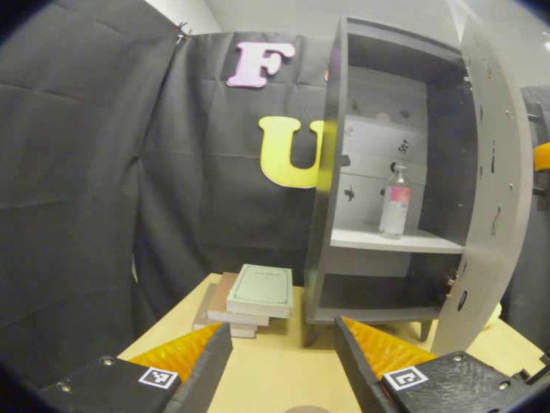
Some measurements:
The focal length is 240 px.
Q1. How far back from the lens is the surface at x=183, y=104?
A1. About 88.3 centimeters.

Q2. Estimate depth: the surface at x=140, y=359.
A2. About 8.0 centimeters.

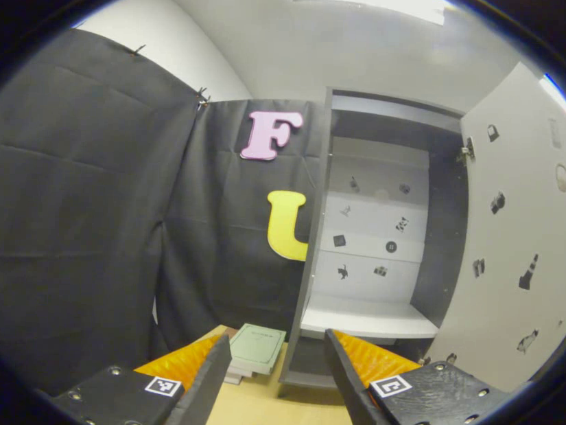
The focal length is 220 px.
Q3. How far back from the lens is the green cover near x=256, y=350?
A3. About 57.3 centimeters.

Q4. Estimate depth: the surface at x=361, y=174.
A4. About 72.0 centimeters.

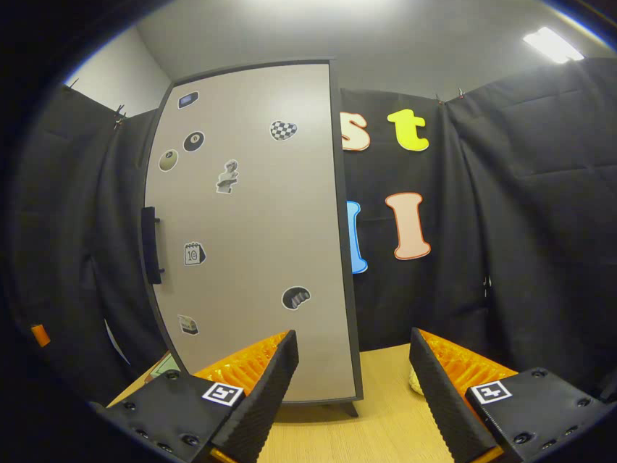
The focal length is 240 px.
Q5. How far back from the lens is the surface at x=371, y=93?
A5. About 107.4 centimeters.

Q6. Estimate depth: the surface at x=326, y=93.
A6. About 37.5 centimeters.

